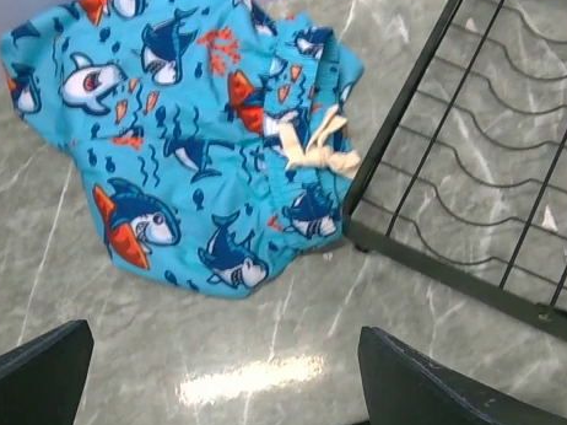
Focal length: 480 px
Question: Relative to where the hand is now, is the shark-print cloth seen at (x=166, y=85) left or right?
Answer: left

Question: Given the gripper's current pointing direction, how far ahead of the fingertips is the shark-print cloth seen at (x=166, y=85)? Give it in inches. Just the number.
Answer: 12.3

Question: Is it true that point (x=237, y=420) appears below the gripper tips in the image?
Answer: yes

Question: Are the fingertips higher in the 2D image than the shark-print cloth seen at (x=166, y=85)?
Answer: no

